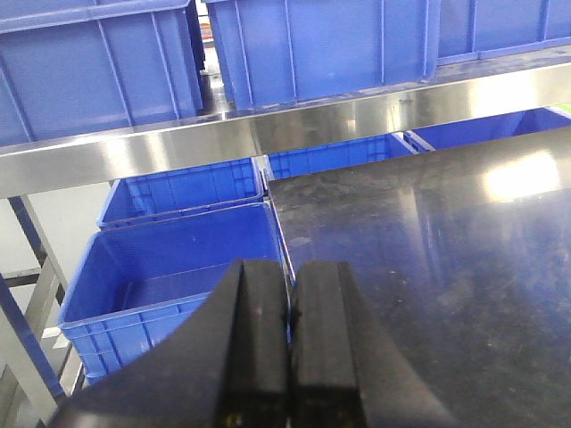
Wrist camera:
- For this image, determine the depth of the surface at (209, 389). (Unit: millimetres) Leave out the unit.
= 65
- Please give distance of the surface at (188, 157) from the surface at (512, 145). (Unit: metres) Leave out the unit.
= 0.462
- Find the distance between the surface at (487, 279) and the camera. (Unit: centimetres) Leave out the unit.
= 40.0
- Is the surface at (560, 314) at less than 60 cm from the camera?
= yes
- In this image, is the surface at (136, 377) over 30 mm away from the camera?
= yes
